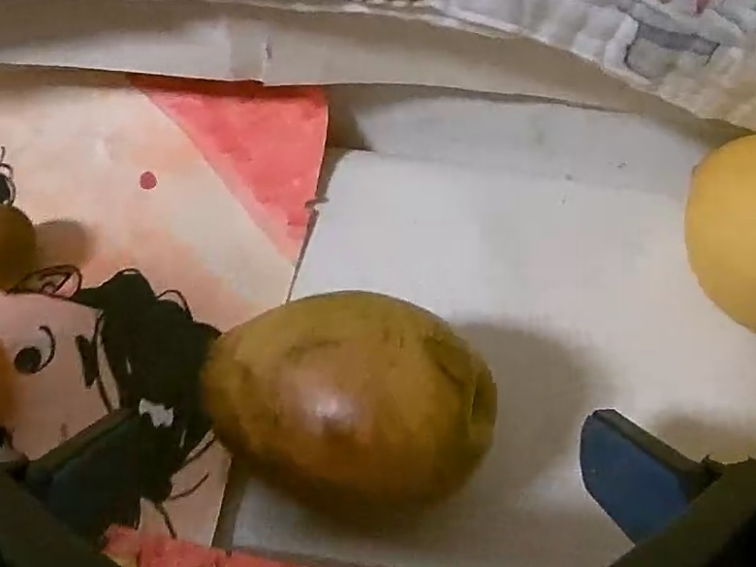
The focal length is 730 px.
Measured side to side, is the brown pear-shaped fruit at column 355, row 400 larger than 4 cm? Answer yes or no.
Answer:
yes
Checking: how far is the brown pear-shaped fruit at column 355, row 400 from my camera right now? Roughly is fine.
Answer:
approximately 0.14 m
